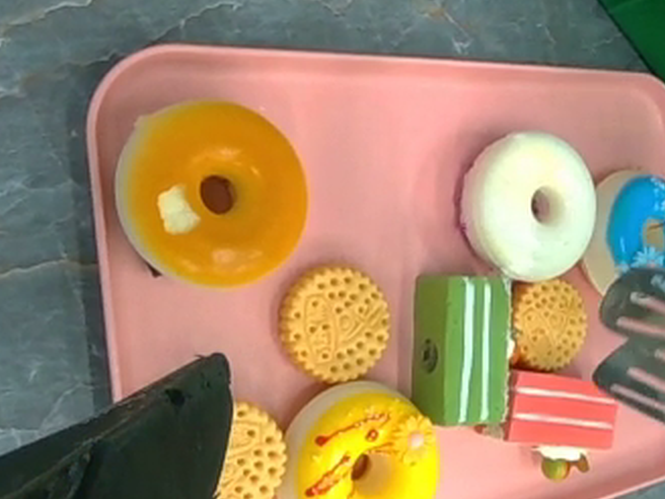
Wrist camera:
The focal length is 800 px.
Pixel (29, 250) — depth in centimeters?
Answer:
about 29.6cm
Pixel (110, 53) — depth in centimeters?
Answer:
about 30.8cm
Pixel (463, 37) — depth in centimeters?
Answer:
about 37.2cm
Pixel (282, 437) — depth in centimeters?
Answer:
about 30.6cm
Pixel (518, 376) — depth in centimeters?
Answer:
about 34.8cm
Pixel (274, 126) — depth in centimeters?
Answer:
about 30.3cm
